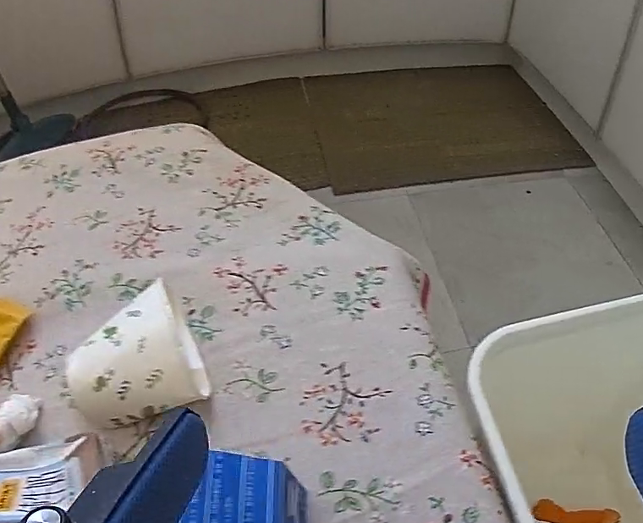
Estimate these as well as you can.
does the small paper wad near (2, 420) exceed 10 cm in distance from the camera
Yes.
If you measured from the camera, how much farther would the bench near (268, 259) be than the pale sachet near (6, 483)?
14.1 cm.
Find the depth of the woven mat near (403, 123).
95.2 cm.
